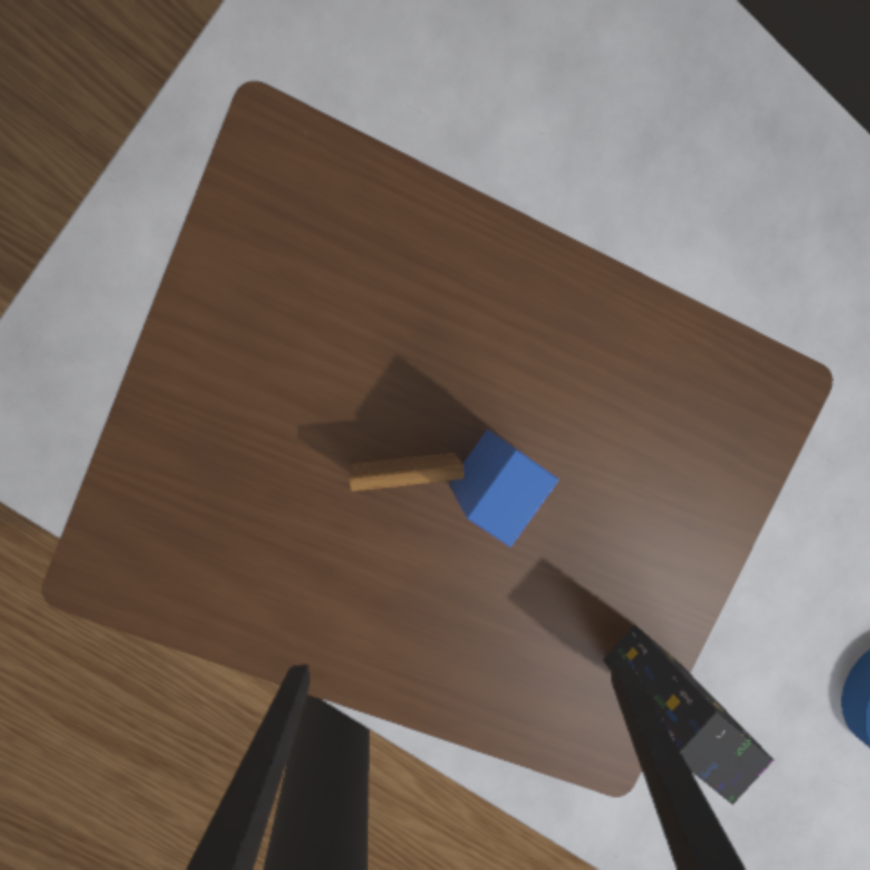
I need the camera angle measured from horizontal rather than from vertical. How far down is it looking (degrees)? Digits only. 80
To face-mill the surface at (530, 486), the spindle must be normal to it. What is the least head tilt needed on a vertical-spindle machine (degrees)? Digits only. 0
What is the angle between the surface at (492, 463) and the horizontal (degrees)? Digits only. 90
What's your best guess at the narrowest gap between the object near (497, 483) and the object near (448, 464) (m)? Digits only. 0.004
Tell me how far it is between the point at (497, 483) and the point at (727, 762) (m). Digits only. 0.205
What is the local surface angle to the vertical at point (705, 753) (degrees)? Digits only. 90
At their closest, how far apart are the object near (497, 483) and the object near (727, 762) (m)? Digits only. 0.143
